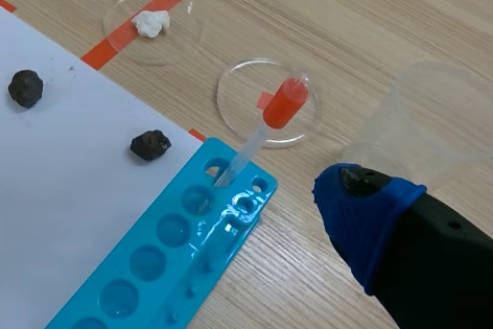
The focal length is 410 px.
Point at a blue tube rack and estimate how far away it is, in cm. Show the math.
Location: (156, 284)
Edge pixels: (114, 248), (198, 308)
Span in pixels = sqrt((198 - 114)**2 + (308 - 248)**2) = 103 px
Actual span ~ 5.6 cm
Depth = focal length * actual span / span in pixels = 410 * 5.6 / 103 = 22.3 cm
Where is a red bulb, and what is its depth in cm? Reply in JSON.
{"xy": [285, 107], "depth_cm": 17.4}
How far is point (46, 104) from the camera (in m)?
0.333
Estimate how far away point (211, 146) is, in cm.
24.9
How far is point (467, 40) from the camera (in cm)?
43.8
